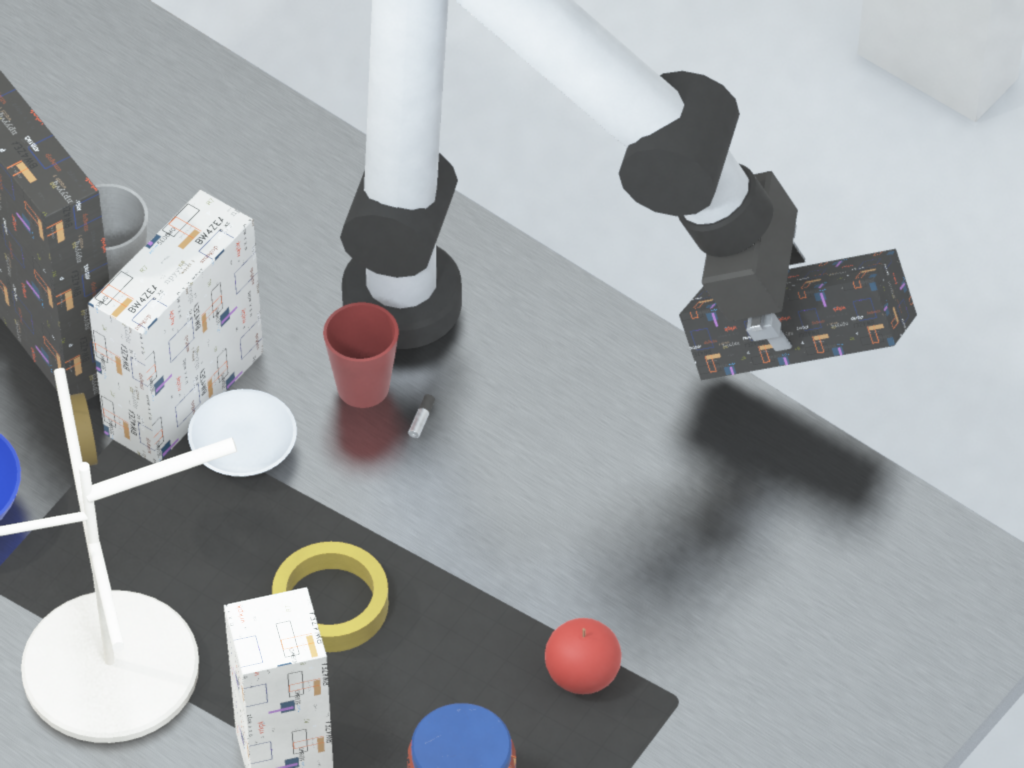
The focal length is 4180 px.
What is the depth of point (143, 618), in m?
3.607
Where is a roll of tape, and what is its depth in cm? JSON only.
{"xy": [349, 563], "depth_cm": 364.4}
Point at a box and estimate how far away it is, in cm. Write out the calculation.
Position in the image: (279, 682)
Edge pixels: (232, 685), (327, 677)
Size in the image = sqrt((327 - 232)^2 + (685 - 677)^2) = 95 px
Actual size: about 8.2 cm
Distance from the camera = focal length * actual size / size in the image = 4180 * 8.2 / 95 = 360.8 cm
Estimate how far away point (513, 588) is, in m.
3.645
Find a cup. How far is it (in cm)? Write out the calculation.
Position in the image: (361, 352)
Edge pixels: (360, 303), (360, 407)
Size in the image = 407 - 303 = 104 px
Actual size: about 9.5 cm
Distance from the camera = focal length * actual size / size in the image = 4180 * 9.5 / 104 = 381.8 cm
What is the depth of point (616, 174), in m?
4.763
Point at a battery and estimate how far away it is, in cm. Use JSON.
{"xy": [421, 416], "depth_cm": 374.6}
